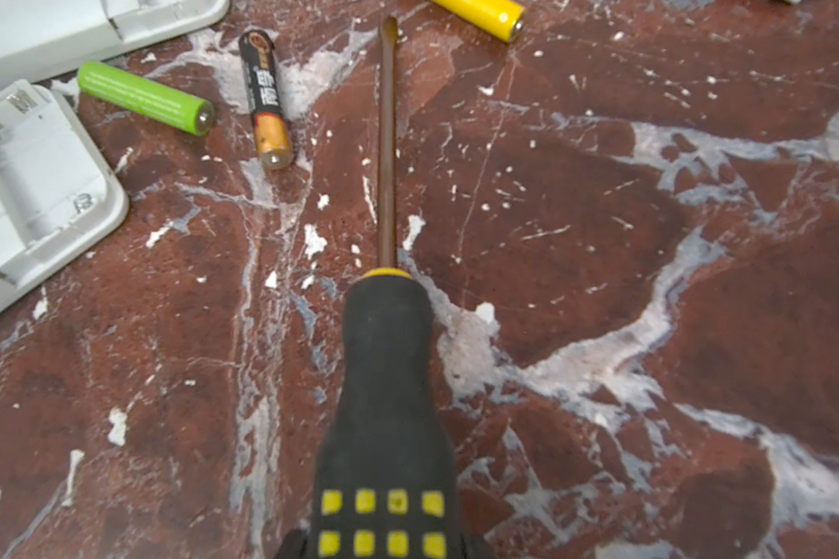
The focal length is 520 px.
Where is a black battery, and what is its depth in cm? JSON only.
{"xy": [267, 105], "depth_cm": 15.6}
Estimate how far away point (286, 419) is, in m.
0.133
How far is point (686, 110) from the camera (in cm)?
15.5
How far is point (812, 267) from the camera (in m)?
0.137
